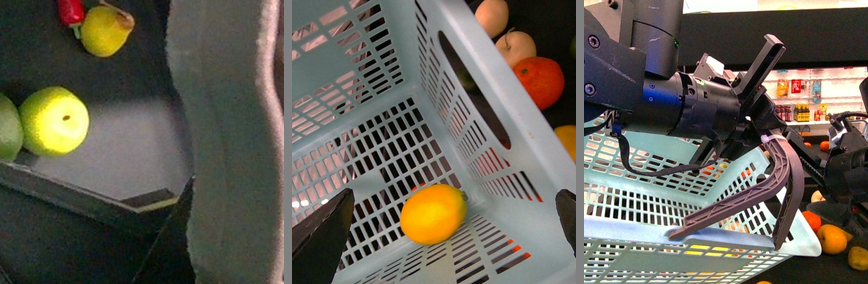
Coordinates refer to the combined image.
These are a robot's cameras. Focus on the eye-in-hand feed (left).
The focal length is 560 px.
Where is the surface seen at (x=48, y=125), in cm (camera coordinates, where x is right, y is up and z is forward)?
(-9.8, 1.8, 59.4)

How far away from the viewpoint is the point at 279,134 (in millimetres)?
62

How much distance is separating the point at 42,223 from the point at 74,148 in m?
0.565

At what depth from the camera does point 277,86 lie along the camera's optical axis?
2.47 inches

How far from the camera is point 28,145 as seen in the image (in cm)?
60.8

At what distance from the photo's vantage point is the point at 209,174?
0.217 ft

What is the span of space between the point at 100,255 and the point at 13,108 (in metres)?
0.492

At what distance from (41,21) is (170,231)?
648mm

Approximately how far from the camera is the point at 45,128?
0.594 metres

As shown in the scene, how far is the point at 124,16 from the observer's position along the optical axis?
0.737 meters

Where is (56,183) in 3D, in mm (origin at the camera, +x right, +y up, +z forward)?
(-18, -8, 119)

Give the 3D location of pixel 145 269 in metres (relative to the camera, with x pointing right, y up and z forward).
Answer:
(0.001, -0.017, 0.076)

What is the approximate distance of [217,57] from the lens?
0.062 meters

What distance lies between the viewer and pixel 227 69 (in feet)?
0.202

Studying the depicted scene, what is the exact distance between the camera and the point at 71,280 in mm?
117
